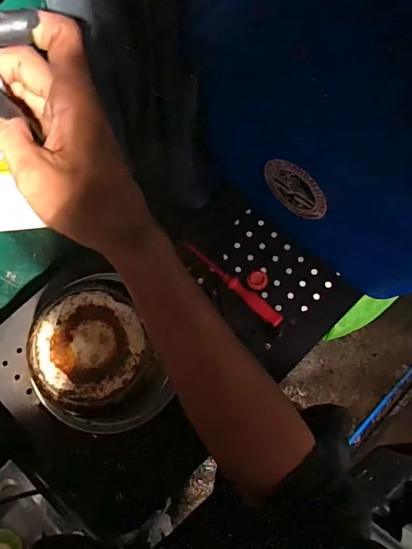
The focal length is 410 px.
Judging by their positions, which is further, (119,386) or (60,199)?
(119,386)

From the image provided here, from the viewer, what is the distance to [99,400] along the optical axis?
16.91 inches

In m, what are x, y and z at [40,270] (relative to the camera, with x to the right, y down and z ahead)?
(-0.280, -0.007, 0.681)

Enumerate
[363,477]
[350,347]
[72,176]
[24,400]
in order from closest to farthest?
1. [72,176]
2. [24,400]
3. [363,477]
4. [350,347]

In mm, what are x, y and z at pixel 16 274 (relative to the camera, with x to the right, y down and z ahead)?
(-301, 0, 637)

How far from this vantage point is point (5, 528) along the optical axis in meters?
1.261

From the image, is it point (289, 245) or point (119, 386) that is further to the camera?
point (289, 245)

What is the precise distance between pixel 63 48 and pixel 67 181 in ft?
0.224

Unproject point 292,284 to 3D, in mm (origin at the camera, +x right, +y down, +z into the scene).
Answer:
(116, 14, 554)

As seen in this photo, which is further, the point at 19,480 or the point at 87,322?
the point at 19,480

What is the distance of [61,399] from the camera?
427 mm

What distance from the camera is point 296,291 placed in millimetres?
551

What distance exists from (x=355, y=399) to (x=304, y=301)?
1.584 m

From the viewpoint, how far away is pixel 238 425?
0.903 feet

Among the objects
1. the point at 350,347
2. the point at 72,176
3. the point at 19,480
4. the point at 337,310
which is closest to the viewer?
the point at 72,176

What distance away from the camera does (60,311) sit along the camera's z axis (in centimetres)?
45.1

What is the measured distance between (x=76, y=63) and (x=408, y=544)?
1341 mm

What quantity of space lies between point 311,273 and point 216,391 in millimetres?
321

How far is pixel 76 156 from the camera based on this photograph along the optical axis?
0.712 ft

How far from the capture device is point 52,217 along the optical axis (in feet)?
0.735

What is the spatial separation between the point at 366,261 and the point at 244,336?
193 mm

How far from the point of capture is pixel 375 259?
54.3 centimetres
